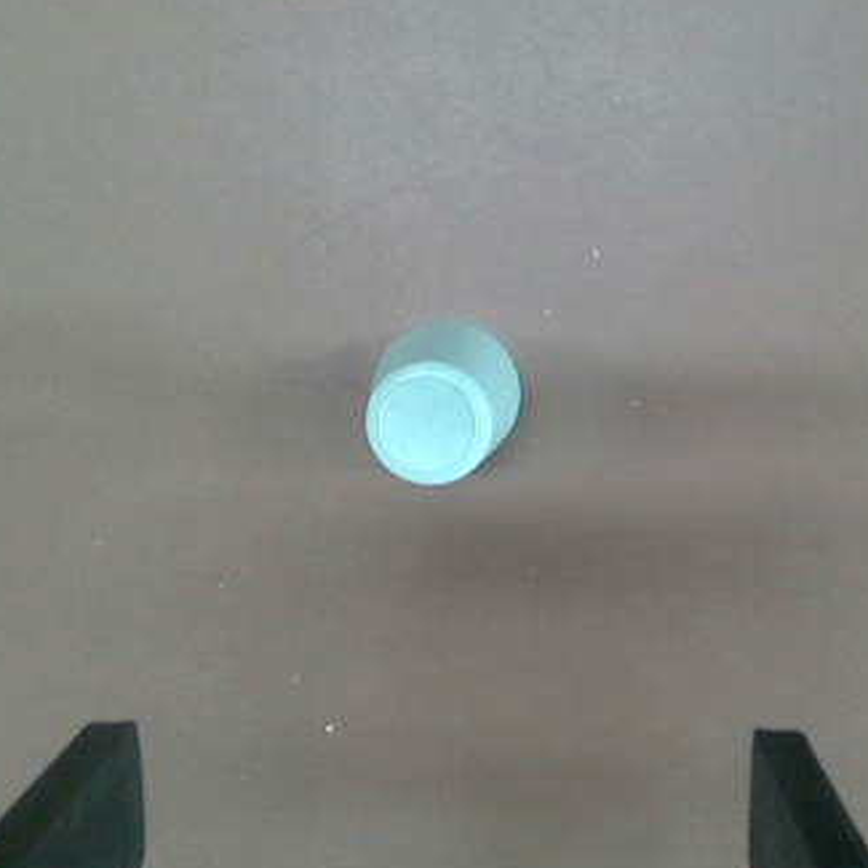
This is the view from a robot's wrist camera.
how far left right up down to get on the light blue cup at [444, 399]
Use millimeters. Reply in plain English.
Centering the claw on the light blue cup at [444, 399] means moving it 22 millimetres to the left and 17 millimetres up.
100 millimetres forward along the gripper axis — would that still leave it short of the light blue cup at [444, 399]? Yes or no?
yes
